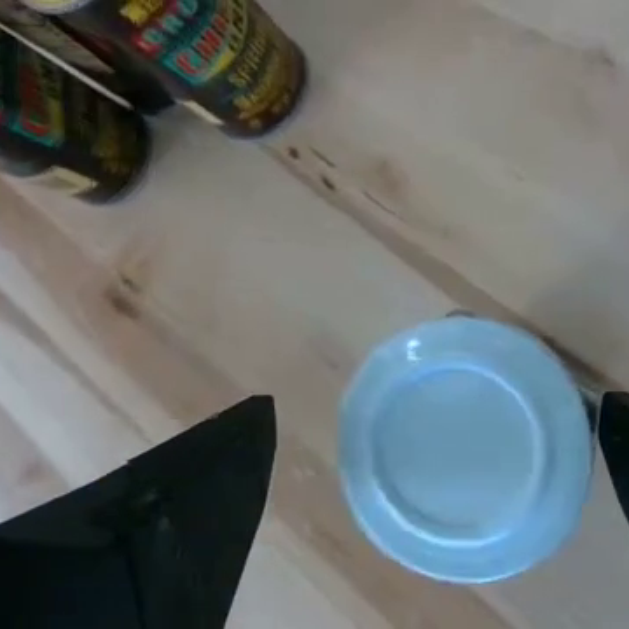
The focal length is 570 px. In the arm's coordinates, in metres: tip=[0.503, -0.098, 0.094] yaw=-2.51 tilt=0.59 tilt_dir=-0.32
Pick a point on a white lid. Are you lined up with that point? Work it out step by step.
White lid: pixel (465, 435)
Where the gripper would land: (442, 417)
Gap right in the image ≈ 0.007 m
Gap up in the image ≈ -0.002 m
Image right, in the arm's axes = (cos(yaw), sin(yaw)) = (cos(-2.51), sin(-2.51)) = (-0.807, -0.590)
Image up, in the arm's axes = (-sin(yaw), cos(yaw)) = (0.590, -0.807)
Move = gap right * image right + gap up * image up = 0.007 * (-0.807, -0.590) + (-0.002) * (0.590, -0.807) = (-0.007, -0.003) m
Goal = tip + move = (0.503, -0.098) + (-0.007, -0.003) = (0.496, -0.101) m
Length of the move = sqrt((-0.007)^2 + (-0.003)^2) = 0.008 m
Lined up (within 0.02 m)? 0.008 < 0.02, so yes
